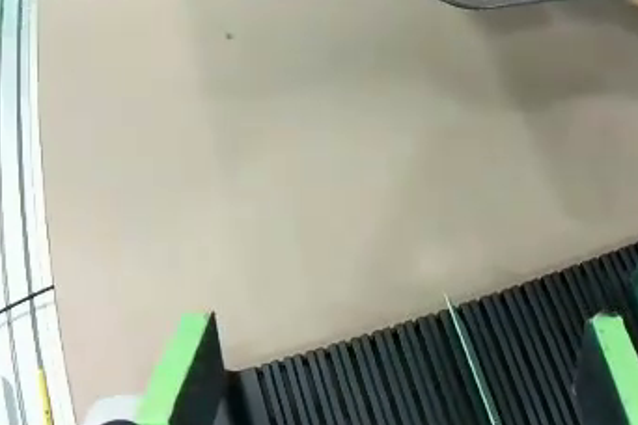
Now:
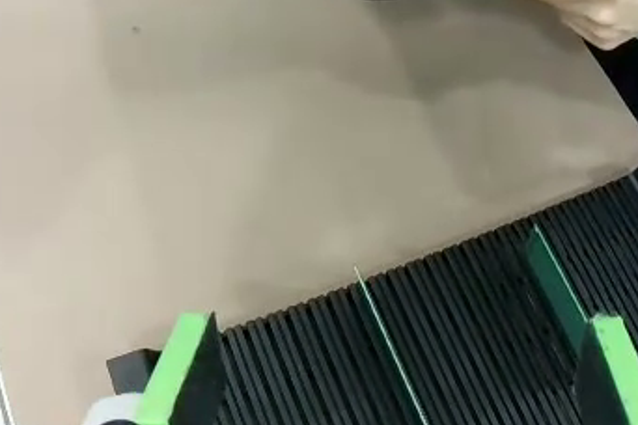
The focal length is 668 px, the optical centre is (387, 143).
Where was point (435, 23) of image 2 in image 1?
[542, 32]
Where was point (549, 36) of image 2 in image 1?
out of view
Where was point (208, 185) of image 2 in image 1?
[297, 198]
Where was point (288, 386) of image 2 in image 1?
[369, 415]
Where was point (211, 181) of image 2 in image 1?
[301, 194]
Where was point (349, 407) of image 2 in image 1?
out of view
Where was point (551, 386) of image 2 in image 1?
out of view
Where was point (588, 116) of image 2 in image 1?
out of view
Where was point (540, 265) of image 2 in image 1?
out of view
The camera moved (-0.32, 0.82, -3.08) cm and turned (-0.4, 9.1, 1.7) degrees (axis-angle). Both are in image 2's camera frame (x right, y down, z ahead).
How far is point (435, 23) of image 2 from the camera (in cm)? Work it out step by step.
Match in image 1: (542, 32)
Lens distortion: small
Without the rotation = (542, 32) rotated by (0.4, -9.1, -1.7) degrees = (430, 27)
Disparity in x = 430 - 435 = -5 px, too small to triangulate
Depth by eye ≈ 63.7 cm
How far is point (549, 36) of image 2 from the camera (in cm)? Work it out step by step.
Match in image 1: out of view, so can't triangulate
Depth by eye ≈ 65.0 cm
